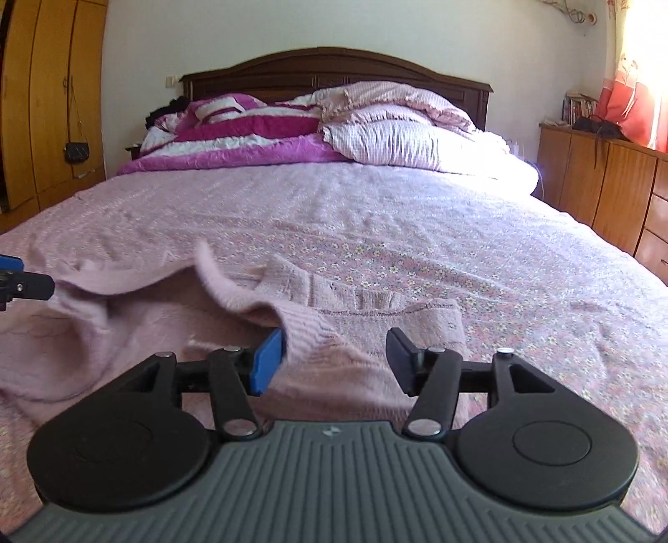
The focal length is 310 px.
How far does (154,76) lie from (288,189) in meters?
2.057

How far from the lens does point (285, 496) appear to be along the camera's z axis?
0.040 metres

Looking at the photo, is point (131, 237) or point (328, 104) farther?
point (328, 104)

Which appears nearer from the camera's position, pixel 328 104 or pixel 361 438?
pixel 361 438

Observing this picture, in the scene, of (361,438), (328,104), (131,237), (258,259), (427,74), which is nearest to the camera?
(361,438)

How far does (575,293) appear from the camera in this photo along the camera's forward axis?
326mm

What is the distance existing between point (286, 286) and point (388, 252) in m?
0.149

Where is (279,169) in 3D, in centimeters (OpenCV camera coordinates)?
(-17.9, -31.3, 102.0)

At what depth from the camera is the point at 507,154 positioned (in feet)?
3.675

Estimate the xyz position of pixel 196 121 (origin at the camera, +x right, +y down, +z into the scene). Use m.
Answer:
(-0.859, -0.883, 1.686)

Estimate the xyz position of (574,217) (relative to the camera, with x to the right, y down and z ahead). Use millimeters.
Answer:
(1457, -269, 1451)

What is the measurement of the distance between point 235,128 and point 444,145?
1065 millimetres

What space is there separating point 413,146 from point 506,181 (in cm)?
44.5

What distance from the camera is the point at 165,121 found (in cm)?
168.7

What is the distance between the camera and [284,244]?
1.360ft

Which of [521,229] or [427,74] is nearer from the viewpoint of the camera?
[521,229]

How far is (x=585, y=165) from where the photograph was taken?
1.315m

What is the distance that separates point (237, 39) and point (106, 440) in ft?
7.767

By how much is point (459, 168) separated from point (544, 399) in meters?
1.245

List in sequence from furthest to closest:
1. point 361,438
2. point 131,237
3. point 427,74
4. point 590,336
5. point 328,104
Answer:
point 427,74 > point 328,104 > point 131,237 > point 590,336 > point 361,438

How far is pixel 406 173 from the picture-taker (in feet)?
3.411

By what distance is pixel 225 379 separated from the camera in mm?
76

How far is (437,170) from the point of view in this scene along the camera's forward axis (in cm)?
114.8
